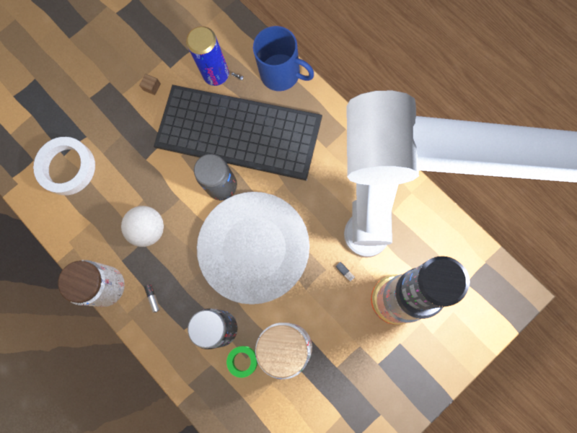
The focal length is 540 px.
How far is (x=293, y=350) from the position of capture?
0.798m

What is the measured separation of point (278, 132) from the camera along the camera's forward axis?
100.9 centimetres

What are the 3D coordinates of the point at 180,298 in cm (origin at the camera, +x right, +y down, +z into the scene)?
(-19.6, 14.9, 97.6)

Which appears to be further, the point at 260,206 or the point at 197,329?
the point at 260,206

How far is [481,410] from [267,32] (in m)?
1.404

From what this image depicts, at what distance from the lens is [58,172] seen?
1042mm

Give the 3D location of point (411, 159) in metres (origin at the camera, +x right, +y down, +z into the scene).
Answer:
(0.102, -0.047, 0.444)

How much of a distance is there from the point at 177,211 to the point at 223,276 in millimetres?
155

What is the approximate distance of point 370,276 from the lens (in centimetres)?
96.0

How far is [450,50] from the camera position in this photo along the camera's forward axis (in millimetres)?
2002

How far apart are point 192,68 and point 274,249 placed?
1.310 ft

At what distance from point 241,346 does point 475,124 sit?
1.988 feet

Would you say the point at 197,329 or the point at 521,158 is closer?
the point at 521,158

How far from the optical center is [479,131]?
46.7 centimetres

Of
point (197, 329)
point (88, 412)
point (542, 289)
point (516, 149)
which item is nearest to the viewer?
point (516, 149)

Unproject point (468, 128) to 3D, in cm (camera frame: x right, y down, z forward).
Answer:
(15.7, -7.7, 46.7)

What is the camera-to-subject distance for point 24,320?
1349mm

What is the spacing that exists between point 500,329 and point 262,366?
1.396 feet

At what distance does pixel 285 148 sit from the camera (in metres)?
1.001

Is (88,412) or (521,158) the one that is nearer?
(521,158)

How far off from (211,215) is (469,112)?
1.311 metres

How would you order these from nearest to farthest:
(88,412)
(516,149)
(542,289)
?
1. (516,149)
2. (542,289)
3. (88,412)

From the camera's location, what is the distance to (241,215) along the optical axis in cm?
99.2
